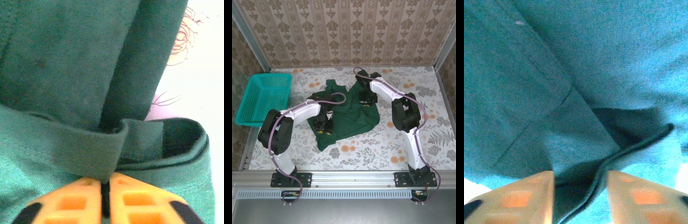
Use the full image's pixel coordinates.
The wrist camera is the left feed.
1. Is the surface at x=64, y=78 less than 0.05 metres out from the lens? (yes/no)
no
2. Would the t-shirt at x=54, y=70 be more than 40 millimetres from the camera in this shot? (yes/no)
yes
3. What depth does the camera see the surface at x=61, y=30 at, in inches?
about 3.5 inches
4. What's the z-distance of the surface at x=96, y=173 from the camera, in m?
about 0.081 metres
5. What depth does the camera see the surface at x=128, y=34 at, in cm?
about 9.2 centimetres
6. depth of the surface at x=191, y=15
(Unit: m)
about 0.092 metres
